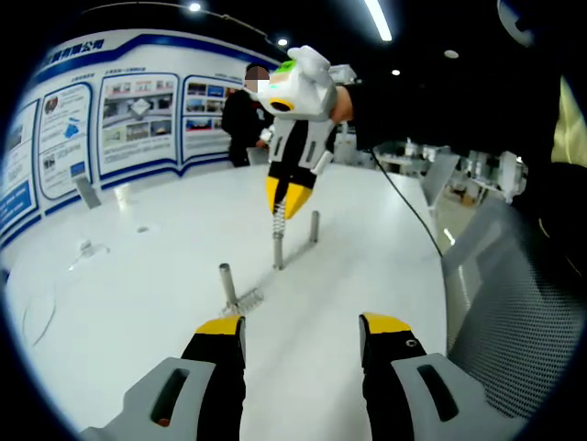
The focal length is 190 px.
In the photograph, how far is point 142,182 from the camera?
4.921ft

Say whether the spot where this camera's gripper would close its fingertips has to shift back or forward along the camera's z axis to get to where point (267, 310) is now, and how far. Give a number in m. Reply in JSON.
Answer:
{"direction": "forward", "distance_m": 0.090}

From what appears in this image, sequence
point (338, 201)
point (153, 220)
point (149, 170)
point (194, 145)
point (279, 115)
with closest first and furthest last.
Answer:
point (279, 115)
point (153, 220)
point (338, 201)
point (149, 170)
point (194, 145)

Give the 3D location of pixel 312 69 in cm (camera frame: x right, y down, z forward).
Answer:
(1.2, -14.5, 13.8)

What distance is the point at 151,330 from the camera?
0.482ft

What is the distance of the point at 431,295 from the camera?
22.0 cm

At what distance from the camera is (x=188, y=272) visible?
0.25m

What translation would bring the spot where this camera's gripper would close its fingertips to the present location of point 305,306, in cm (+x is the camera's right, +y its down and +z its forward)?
(0.5, 3.5, 9.8)

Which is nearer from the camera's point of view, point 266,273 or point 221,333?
point 221,333

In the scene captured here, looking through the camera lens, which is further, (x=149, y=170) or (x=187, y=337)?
(x=149, y=170)

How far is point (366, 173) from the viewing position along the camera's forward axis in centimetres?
126.1

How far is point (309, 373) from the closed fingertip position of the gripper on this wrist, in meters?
0.07

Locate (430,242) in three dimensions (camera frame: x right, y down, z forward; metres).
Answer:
(0.299, 0.037, 0.369)

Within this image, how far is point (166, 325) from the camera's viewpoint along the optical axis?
0.16 m

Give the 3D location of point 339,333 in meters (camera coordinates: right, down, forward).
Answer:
(0.043, 0.111, 0.178)

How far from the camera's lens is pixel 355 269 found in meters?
0.28

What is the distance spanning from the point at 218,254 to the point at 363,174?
3.779 ft

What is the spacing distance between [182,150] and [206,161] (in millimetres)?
378

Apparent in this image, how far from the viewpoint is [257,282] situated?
0.25 metres

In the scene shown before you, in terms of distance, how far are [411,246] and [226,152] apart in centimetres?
255.4

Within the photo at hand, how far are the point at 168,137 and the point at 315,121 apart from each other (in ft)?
7.07

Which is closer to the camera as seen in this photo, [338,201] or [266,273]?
[266,273]

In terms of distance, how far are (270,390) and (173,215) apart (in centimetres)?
48.5

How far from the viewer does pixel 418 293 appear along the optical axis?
22.6 centimetres

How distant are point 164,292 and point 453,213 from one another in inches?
164.80

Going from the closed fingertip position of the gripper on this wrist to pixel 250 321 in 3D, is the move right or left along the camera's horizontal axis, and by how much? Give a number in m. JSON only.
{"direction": "left", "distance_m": 0.055}

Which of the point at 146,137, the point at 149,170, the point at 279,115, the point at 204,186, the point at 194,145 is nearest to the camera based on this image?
the point at 279,115
